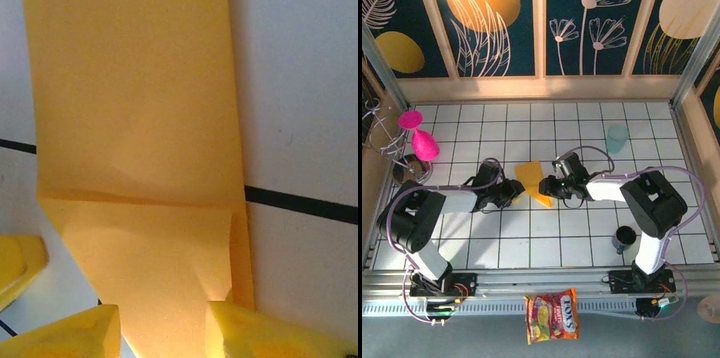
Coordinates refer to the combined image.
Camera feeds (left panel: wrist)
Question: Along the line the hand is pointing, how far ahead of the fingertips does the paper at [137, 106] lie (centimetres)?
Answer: Around 4.7 cm forward.

